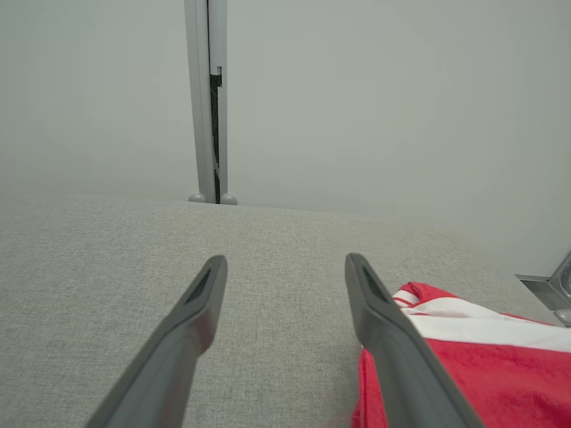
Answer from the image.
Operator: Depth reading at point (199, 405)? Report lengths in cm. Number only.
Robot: 16.2
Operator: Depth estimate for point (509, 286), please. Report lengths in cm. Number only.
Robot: 31.4
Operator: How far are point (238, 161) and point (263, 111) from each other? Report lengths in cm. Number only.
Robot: 12.1
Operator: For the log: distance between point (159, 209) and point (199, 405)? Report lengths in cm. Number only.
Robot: 26.0
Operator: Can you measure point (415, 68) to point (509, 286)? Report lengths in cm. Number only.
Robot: 44.6
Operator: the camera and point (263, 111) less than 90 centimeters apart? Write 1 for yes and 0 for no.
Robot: 1
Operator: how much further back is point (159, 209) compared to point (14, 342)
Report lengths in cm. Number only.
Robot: 18.8
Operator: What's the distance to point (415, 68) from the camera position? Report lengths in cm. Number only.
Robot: 58.1
